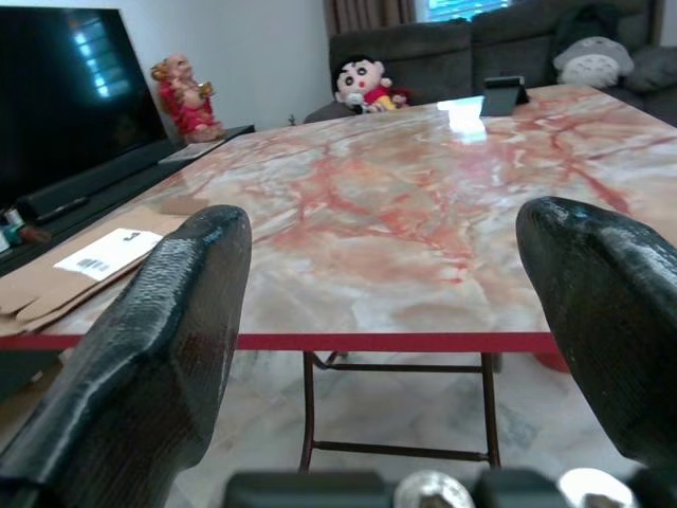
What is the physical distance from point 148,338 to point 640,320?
0.227 feet

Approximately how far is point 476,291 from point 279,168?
52.0 centimetres

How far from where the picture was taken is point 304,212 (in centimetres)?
54.6

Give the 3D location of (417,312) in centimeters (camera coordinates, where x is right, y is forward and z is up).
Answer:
(5.9, 31.9, -4.6)

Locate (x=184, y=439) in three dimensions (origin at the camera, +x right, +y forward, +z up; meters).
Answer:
(-0.023, 0.064, -0.028)

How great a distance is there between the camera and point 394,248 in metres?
0.414

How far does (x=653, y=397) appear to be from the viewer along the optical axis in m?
0.062

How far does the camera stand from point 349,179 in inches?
24.95

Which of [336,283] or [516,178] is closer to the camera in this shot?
[336,283]

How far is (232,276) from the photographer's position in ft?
0.274

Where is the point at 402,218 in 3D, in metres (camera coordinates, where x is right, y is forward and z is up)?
(0.071, 0.472, 0.036)

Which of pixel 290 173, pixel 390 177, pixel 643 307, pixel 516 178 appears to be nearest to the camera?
pixel 643 307

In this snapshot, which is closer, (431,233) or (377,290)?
(377,290)

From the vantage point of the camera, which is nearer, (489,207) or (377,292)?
(377,292)

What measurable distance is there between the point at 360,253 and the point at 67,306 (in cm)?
29.5

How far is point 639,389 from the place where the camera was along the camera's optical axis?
0.214 ft

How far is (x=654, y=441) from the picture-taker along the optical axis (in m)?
0.062

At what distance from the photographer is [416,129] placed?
839 millimetres

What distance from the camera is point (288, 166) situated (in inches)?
30.06

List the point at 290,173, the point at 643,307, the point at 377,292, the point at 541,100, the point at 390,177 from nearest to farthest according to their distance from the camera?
1. the point at 643,307
2. the point at 377,292
3. the point at 390,177
4. the point at 290,173
5. the point at 541,100

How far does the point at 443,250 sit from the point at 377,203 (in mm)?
155

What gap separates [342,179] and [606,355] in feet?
1.914
